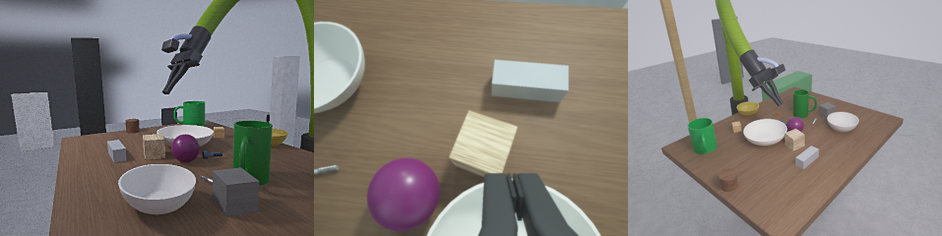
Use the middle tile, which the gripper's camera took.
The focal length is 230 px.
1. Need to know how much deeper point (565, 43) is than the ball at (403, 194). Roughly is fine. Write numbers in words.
five inches
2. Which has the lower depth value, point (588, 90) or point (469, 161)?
point (469, 161)
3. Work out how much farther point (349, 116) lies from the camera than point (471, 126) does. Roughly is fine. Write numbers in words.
three inches
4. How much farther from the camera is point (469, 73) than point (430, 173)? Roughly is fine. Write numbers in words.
three inches
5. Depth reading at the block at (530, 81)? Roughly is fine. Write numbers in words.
ten inches
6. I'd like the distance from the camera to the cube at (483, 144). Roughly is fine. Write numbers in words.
nine inches
